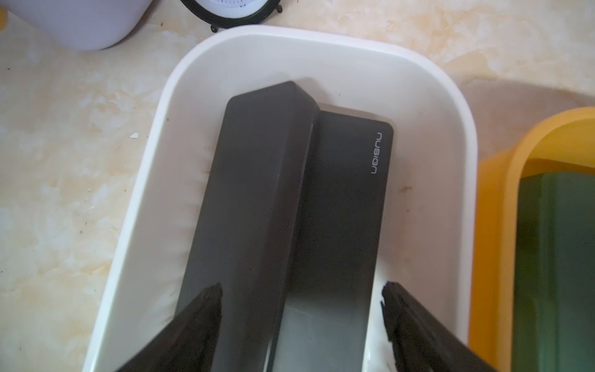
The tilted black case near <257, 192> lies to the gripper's left.
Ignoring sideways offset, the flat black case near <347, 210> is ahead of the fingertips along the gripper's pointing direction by 2 inches.
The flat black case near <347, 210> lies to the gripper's right.
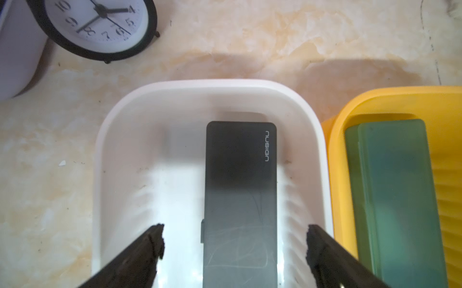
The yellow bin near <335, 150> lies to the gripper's right.
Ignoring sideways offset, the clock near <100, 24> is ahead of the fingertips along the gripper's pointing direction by 4 inches.
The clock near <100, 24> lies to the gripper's left.
